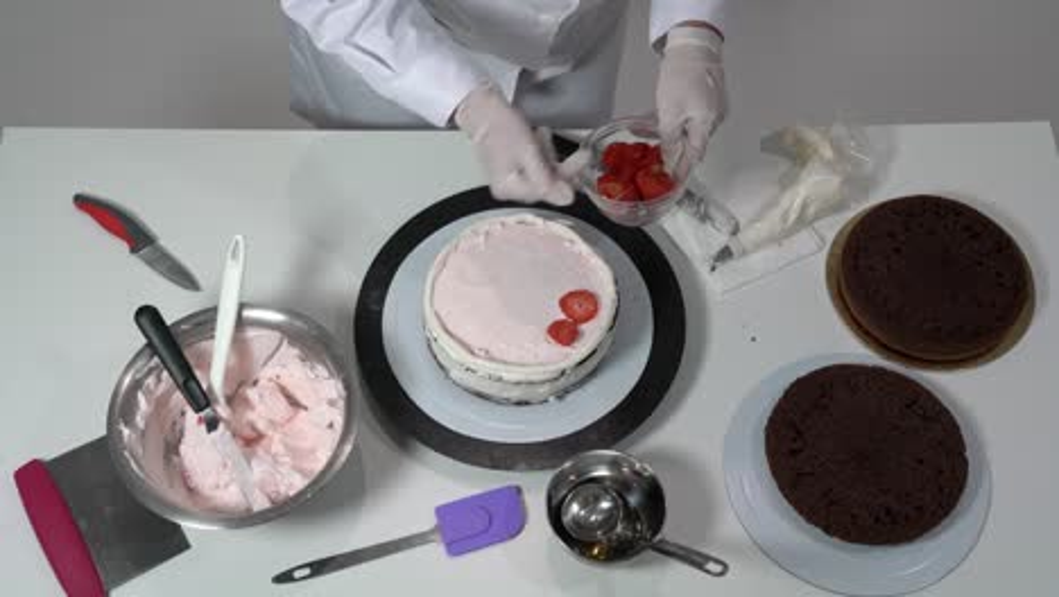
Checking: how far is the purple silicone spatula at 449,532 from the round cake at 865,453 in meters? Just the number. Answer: 0.43
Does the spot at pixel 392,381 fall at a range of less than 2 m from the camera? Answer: Yes
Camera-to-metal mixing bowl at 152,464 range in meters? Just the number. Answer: 1.39
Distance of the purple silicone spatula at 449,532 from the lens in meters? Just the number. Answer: 1.42
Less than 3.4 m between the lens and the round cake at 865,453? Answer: Yes
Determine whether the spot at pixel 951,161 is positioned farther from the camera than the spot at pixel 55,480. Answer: Yes
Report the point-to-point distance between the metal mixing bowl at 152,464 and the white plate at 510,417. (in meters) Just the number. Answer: 0.36
